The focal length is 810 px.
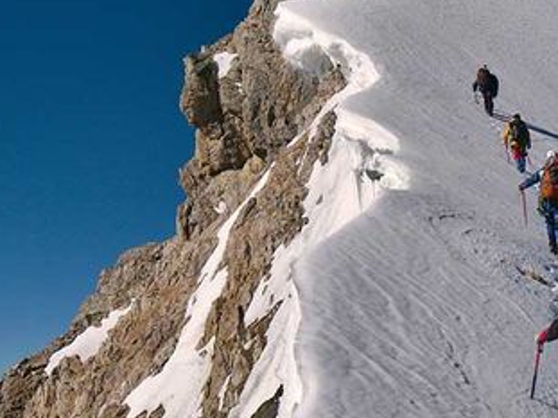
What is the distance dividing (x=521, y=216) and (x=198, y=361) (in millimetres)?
8756

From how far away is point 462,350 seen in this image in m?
8.63

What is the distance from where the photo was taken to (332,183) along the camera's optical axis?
56.3 ft

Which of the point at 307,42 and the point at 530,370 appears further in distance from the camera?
the point at 307,42

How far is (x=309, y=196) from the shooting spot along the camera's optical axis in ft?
59.5

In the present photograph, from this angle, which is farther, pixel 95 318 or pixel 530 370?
pixel 95 318

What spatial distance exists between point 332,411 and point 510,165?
11304 millimetres

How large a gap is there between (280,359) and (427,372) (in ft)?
9.42

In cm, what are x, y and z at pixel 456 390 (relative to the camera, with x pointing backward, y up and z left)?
(-775, -179, -174)

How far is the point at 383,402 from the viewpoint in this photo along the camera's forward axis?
286 inches

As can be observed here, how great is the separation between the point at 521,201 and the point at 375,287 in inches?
236

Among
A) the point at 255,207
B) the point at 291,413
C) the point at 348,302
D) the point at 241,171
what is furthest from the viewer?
the point at 241,171

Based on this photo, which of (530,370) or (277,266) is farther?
(277,266)

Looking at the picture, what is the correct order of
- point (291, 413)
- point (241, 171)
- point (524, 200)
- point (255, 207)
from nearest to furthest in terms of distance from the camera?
1. point (291, 413)
2. point (524, 200)
3. point (255, 207)
4. point (241, 171)

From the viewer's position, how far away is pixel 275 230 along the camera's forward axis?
18.6 metres

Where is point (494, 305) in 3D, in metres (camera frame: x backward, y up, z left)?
(-9.88, -1.22, -2.70)

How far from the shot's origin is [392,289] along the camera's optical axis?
9.84 metres

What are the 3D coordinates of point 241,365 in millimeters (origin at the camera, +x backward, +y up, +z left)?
(-13218, -2540, 605)

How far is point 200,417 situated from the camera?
1520 centimetres

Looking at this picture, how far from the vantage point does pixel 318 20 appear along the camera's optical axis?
25.5 metres

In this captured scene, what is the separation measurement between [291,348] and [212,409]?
20.8 ft

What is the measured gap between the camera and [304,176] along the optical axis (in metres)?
19.5

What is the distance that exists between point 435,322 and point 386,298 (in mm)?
687
